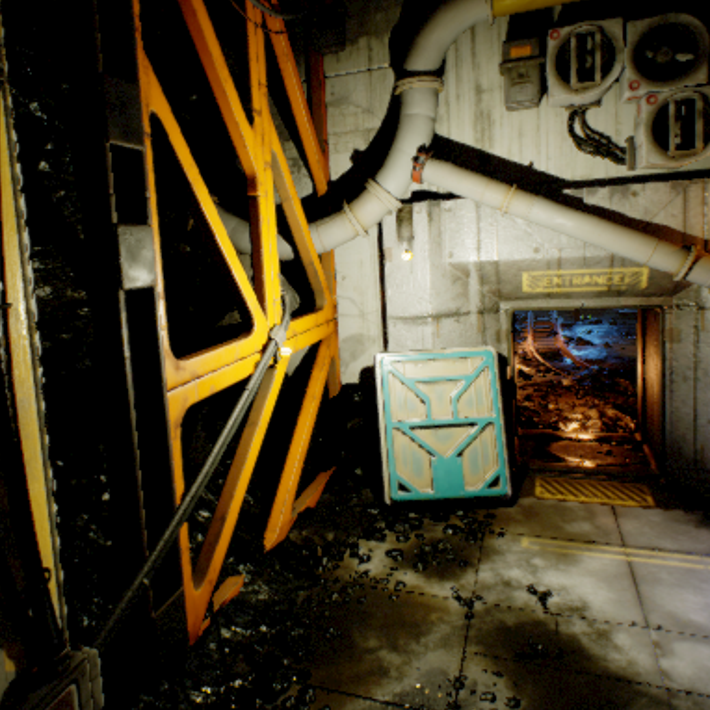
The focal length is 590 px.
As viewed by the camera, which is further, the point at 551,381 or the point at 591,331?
the point at 591,331

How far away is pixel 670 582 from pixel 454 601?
2169 millimetres

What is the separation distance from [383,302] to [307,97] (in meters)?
3.26

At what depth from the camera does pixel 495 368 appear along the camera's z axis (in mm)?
8228

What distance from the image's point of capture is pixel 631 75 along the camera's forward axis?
273 inches

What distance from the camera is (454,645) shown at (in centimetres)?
552

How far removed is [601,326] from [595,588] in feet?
53.4

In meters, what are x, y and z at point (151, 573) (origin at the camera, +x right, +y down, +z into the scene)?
(-1.54, 1.62, 4.48)

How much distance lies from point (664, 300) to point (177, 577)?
268 inches

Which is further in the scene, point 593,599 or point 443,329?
point 443,329

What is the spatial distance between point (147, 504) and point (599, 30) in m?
7.00

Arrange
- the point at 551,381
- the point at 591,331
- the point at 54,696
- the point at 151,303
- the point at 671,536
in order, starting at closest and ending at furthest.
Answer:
the point at 54,696, the point at 151,303, the point at 671,536, the point at 551,381, the point at 591,331

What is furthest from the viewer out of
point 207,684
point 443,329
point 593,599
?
point 443,329

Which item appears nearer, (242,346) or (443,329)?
(242,346)

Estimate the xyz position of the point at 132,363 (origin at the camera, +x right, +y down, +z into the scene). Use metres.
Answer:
(-1.74, 0.06, 4.52)

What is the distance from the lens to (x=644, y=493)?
836 cm

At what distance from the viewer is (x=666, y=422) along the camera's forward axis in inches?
331

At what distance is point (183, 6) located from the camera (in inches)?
199

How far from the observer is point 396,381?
8.10 meters

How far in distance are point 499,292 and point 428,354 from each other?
142 cm

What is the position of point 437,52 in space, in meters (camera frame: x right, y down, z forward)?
(1.04, -3.87, 7.43)

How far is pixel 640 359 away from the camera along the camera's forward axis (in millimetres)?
9924

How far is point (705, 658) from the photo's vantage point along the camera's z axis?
5353mm
